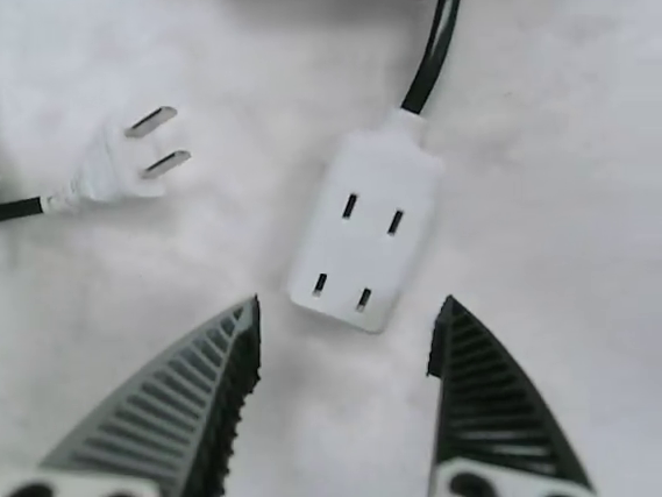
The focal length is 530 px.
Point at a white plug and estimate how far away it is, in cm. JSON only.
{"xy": [371, 218], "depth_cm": 13.6}
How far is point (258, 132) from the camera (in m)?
0.14
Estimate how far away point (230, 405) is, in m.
0.10
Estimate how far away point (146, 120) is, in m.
0.14
